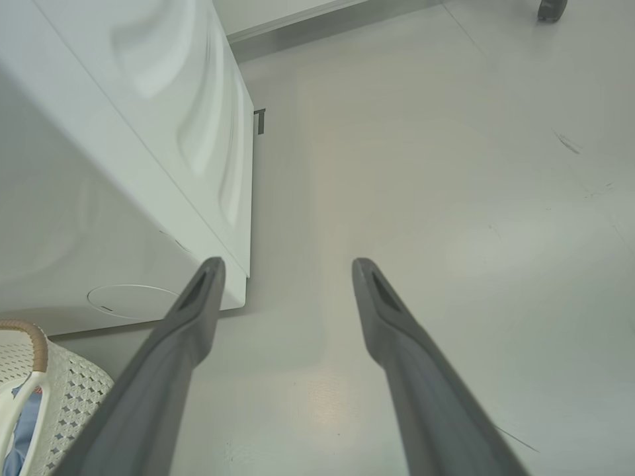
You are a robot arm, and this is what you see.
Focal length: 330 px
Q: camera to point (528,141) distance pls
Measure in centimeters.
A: 54 cm
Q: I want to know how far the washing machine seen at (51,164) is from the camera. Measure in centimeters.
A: 19 cm
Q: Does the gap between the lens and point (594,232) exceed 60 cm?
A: no
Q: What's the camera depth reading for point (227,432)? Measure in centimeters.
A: 35 cm
